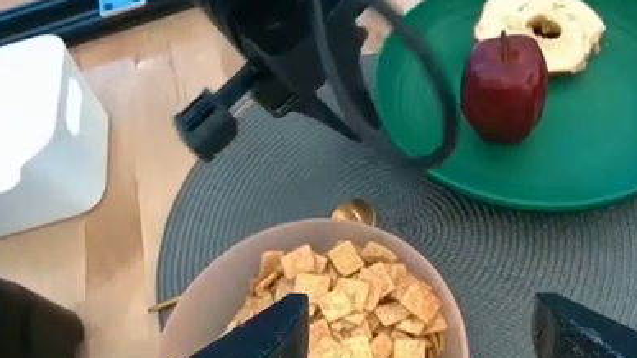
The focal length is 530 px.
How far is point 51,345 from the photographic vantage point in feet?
1.182

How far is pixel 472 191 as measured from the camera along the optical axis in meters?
0.360

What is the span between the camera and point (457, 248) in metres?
0.368

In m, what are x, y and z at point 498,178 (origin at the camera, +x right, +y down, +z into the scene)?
(0.134, -0.001, 0.385)

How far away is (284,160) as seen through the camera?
1.461ft

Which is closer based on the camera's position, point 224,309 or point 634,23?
point 224,309

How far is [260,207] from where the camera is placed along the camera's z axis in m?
0.423

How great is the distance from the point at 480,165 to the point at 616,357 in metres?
0.337

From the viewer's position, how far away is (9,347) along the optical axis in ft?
1.063

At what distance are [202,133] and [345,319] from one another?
0.142m

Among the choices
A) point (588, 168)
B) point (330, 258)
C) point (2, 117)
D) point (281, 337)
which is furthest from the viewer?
point (2, 117)

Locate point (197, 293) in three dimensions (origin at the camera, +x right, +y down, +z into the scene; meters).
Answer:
(-0.070, 0.067, 0.316)

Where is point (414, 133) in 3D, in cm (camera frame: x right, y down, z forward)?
(7.8, -3.6, 42.5)

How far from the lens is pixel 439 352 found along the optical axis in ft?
0.949

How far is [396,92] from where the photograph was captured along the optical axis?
1.474 feet

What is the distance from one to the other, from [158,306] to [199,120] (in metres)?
0.144

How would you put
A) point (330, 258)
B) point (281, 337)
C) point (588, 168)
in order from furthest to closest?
point (588, 168)
point (330, 258)
point (281, 337)

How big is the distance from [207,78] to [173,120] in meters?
0.056

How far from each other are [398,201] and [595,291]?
15.1 centimetres

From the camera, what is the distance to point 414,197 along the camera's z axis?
399 mm

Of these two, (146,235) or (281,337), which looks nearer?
(281,337)

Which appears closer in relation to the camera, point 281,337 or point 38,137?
point 281,337

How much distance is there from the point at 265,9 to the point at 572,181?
0.242 m
